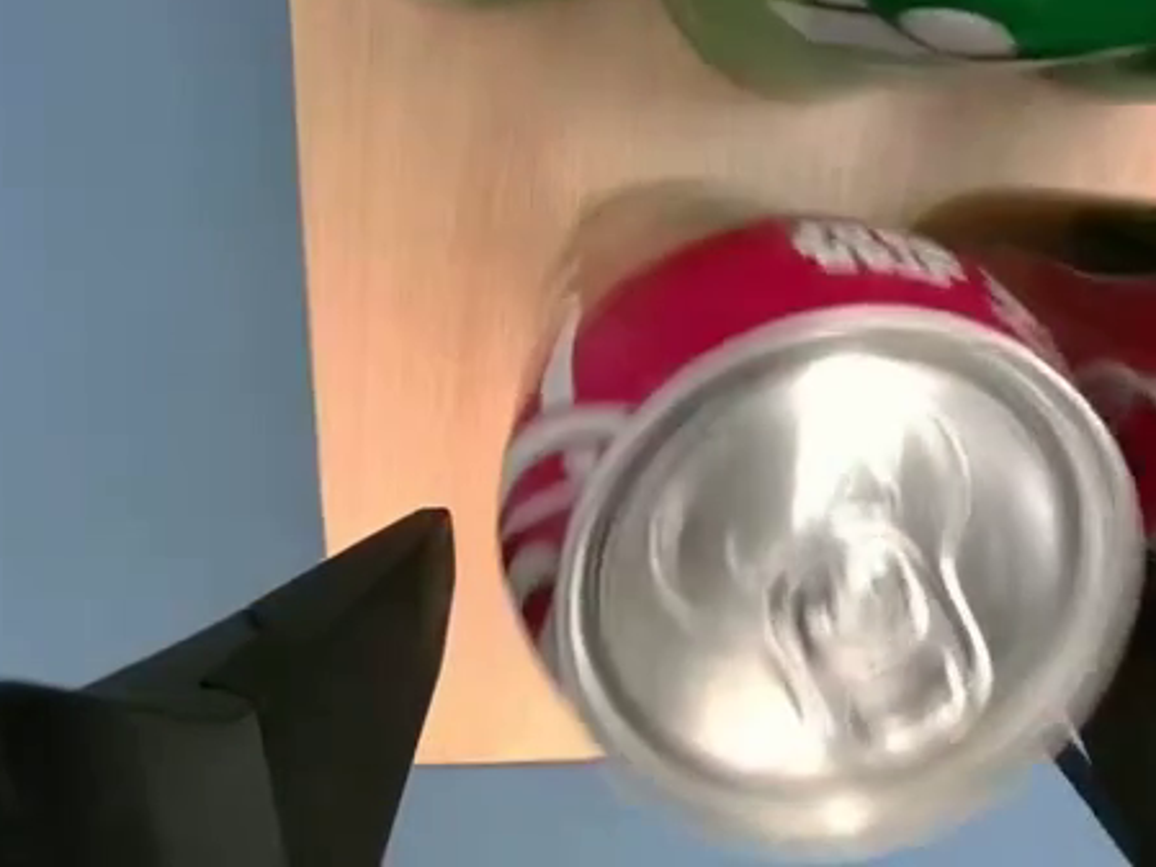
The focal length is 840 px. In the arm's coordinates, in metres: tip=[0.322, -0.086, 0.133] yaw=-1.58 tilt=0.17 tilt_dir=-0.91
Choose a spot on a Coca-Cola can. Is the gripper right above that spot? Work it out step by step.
Coca-Cola can: pixel (830, 559)
Spot straight below the gripper: (753, 549)
Gap right in the image ≈ -0.001 m
Gap up in the image ≈ 0.013 m
Image right, in the arm's axes = (cos(yaw), sin(yaw)) = (cos(-1.58), sin(-1.58)) = (-0.009, -1.000)
Image up, in the arm's axes = (-sin(yaw), cos(yaw)) = (1.000, -0.009)
Move = gap right * image right + gap up * image up = -0.001 * (-0.009, -1.000) + 0.013 * (1.000, -0.009) = (0.013, 0.001) m
New position = tip + move = (0.322, -0.086) + (0.013, 0.001) = (0.335, -0.085) m
Distance to move = sqrt(0.013^2 + 0.001^2) = 0.013 m
Lined up (within 0.02 m)? 0.013 < 0.02, so yes
